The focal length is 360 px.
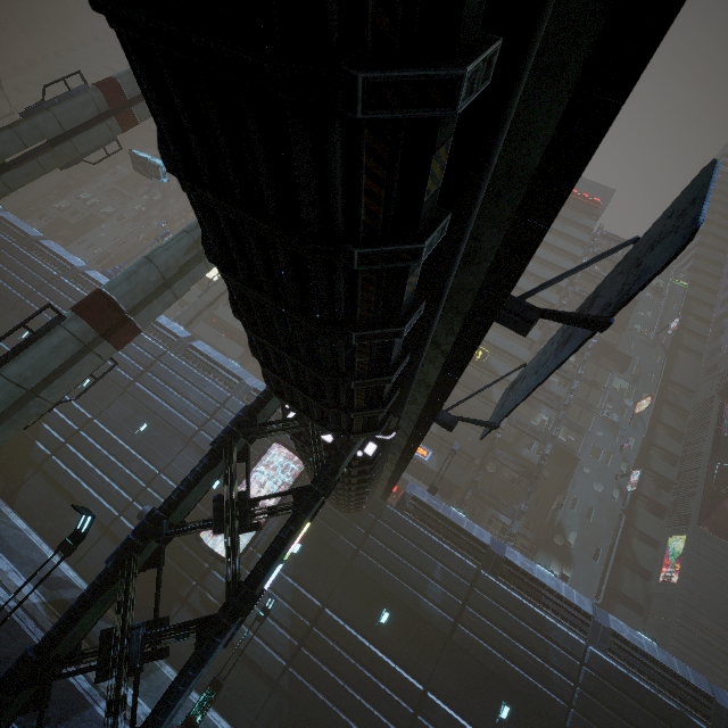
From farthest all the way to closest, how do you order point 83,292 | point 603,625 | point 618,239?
point 618,239
point 83,292
point 603,625

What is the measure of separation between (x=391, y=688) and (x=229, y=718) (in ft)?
24.7

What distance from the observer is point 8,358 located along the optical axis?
10.5 metres

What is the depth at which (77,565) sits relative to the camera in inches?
757

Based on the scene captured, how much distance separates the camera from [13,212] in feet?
169

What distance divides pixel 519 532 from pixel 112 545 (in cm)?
3074

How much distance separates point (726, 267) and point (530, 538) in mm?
49537

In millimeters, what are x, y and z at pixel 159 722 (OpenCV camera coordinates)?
(-3657, 6428, 6520)

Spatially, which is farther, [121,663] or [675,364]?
[675,364]

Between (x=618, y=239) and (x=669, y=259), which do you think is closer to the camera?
(x=669, y=259)

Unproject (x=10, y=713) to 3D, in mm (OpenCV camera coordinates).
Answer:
(-6830, 6764, 7039)

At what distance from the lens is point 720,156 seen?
65812mm

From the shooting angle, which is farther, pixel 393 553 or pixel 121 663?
pixel 393 553

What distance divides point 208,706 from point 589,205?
202 feet

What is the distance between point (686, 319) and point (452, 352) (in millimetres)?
56359

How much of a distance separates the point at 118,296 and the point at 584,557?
3843cm

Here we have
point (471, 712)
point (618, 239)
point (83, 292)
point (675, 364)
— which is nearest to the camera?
point (471, 712)

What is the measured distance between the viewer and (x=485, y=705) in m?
17.1

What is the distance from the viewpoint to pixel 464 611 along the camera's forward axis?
1870cm

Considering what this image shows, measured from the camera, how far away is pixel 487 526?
106 feet

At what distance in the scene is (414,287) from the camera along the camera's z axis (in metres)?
4.33

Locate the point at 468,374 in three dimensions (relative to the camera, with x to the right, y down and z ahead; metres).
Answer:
(10.37, 1.08, 36.28)

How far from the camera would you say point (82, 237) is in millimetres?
49625
